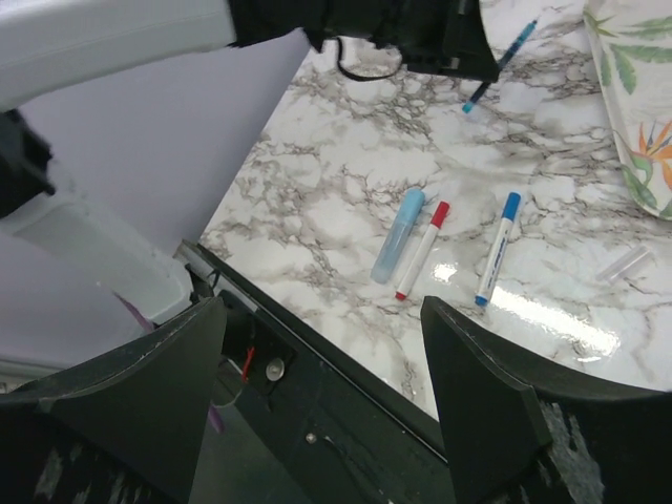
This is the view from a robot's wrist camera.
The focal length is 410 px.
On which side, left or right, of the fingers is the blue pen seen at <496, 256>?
Right.
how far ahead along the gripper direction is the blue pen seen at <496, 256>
182 millimetres.
